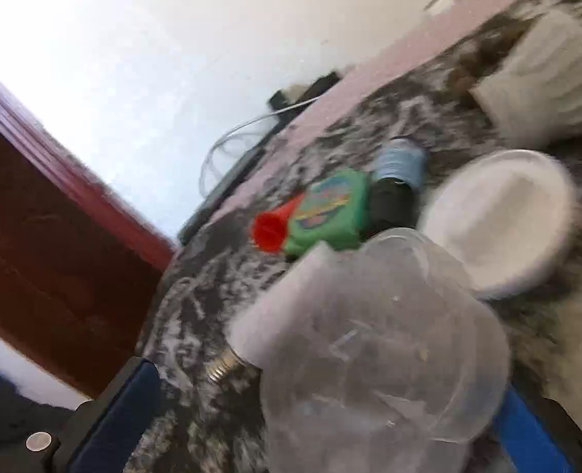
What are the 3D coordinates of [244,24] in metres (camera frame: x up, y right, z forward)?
(0.325, -0.076, 0.489)

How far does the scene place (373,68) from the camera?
41.2 cm

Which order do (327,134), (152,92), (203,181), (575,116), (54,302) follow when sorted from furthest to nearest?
1. (54,302)
2. (203,181)
3. (152,92)
4. (327,134)
5. (575,116)

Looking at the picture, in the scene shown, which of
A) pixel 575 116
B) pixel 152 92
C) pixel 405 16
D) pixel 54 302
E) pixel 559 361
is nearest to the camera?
pixel 559 361

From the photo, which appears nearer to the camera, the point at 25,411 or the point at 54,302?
the point at 25,411

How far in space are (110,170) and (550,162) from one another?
0.709 metres

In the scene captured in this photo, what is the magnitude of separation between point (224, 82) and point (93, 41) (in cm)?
25.5

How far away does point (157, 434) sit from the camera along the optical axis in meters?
0.177

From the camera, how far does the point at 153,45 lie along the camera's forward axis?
1.661 ft

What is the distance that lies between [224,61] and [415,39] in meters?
0.292

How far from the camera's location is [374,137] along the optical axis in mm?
270

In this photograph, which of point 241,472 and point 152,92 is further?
point 152,92

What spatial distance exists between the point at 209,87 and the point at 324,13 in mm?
218

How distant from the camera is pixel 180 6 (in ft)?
1.541

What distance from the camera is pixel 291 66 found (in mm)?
530

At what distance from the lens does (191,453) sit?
0.498 feet

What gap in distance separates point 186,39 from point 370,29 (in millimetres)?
290

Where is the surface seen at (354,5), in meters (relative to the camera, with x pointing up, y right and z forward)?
(0.350, 0.090, 0.464)

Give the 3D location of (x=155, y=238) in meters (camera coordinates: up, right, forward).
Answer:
(-0.003, -0.289, 0.739)

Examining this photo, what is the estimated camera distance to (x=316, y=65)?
0.528 metres

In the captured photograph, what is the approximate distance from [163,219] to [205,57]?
33.7 cm

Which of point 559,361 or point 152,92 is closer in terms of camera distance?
point 559,361

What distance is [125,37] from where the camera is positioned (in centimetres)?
49.5
